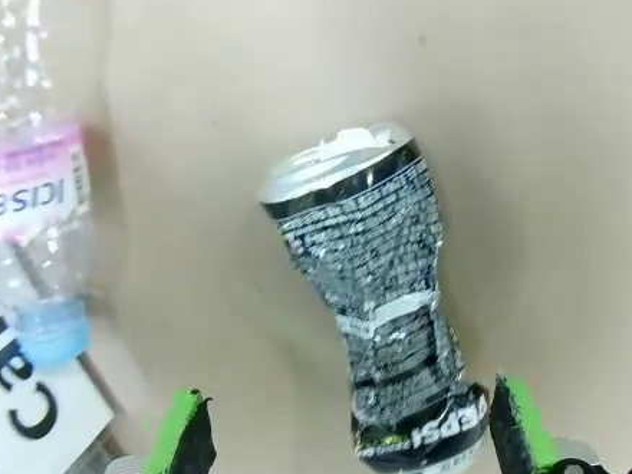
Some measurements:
Which of these is closer to the viewer: the spot at (631, 175) or the spot at (549, 427)?
The spot at (631, 175) sits closer.
Can you see whether the spot at (524, 408) or the spot at (160, 332) is farther from the camera?
I'd go with the spot at (160, 332).
Distance of the spot at (586, 150) from the lens?
Around 195 mm.
I need to know which of the spot at (545, 305) and the spot at (440, 59) is farther from the camera.
My answer is the spot at (545, 305).
